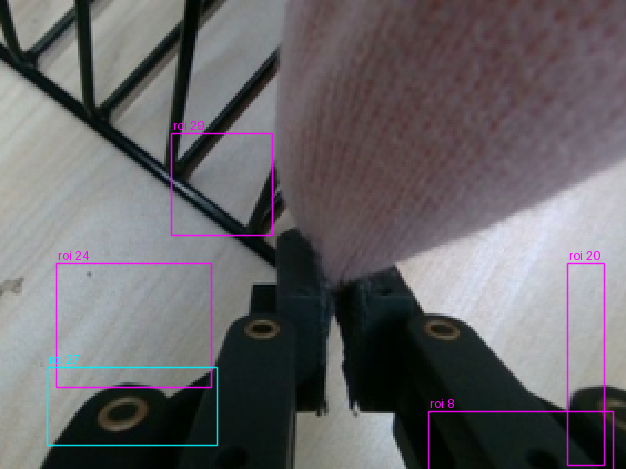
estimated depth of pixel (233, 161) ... 5.4 inches
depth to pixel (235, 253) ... 5.2 inches
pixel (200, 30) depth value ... 5.7 inches
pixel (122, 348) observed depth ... 4.8 inches
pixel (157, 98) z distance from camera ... 5.4 inches
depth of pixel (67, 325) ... 4.8 inches
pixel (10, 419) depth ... 4.6 inches
